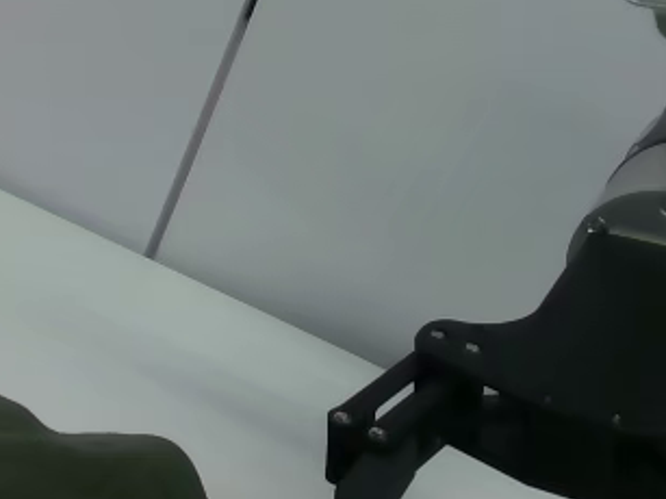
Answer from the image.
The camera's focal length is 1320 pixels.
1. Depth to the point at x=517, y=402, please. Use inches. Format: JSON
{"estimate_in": 14}
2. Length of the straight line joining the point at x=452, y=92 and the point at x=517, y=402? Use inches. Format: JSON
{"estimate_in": 16}
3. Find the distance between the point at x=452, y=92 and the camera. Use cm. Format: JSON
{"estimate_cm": 74}
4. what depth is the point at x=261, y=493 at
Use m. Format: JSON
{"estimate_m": 0.55}
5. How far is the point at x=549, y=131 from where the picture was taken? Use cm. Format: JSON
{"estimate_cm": 73}
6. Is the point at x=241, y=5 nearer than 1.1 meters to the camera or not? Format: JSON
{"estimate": true}
